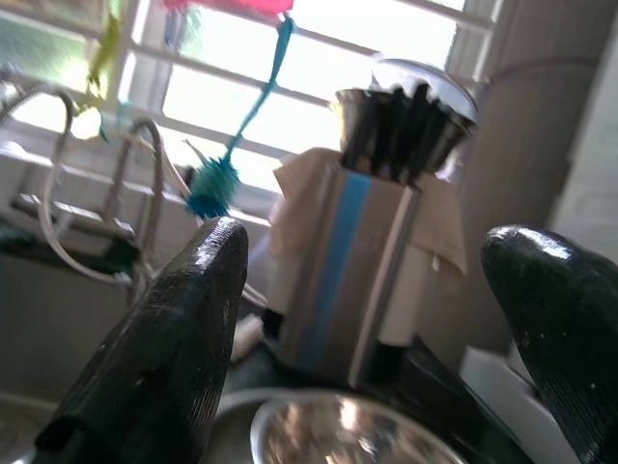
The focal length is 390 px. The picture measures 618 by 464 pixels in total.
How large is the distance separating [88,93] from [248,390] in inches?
20.94

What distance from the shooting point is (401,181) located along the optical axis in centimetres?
43.7

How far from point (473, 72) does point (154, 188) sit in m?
0.600

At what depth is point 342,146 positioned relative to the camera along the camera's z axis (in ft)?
1.628

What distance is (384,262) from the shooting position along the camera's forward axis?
0.421 meters

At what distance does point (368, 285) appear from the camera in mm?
421

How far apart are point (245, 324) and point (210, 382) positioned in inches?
15.81

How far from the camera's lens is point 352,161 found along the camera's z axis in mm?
449

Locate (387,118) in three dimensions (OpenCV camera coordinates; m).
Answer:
(0.090, -0.131, 0.455)

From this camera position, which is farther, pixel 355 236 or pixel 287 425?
pixel 355 236

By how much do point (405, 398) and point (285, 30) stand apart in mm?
556

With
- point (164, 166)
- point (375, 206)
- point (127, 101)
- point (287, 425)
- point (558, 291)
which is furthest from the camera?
point (127, 101)

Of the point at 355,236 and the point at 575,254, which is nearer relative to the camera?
the point at 575,254

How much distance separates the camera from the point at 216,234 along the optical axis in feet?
0.293

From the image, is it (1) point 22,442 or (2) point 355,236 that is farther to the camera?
(1) point 22,442

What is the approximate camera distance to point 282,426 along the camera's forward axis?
10.82 inches

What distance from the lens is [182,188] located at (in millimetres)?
533

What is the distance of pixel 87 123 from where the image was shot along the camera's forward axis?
59.2cm

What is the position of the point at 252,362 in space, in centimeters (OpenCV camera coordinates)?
(-6.4, 14.5, 42.3)

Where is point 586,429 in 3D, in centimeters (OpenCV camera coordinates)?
(5.0, 3.6, 7.0)

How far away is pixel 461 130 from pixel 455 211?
0.112 metres

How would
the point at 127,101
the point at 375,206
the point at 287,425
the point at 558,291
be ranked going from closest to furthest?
the point at 558,291 → the point at 287,425 → the point at 375,206 → the point at 127,101

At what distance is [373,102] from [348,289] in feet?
0.715
